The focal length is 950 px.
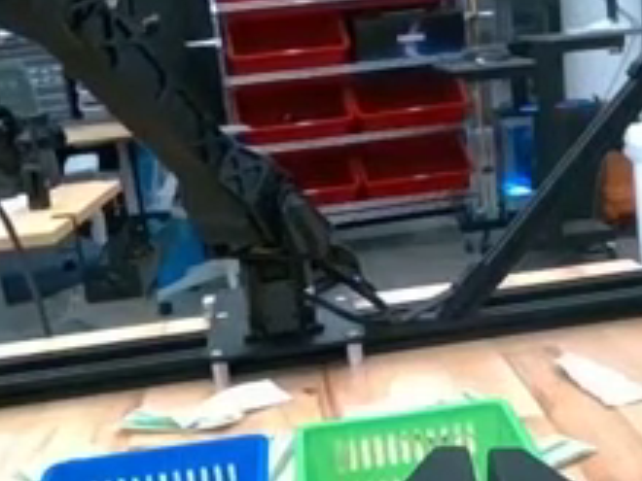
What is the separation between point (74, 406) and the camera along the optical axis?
28.53 inches

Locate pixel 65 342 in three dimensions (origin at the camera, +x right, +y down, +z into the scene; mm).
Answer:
(-219, 90, 834)

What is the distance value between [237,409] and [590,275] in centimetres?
33.4

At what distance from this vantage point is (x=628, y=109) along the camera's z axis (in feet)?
2.509

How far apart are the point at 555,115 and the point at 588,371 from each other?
3115 millimetres

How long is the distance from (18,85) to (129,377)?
93.69 inches

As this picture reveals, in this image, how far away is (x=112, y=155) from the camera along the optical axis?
9.781ft

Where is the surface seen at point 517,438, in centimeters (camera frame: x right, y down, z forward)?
(9.8, 9.8, 45.5)

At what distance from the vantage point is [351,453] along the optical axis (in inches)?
19.06

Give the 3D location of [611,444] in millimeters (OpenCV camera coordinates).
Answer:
(175, 122, 547)

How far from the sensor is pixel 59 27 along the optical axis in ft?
1.903

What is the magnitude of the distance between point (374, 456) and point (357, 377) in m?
0.225

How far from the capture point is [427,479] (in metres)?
0.093

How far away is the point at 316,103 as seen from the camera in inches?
132.37

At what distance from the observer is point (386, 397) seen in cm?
65.9

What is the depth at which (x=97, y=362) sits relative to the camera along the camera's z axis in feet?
2.573
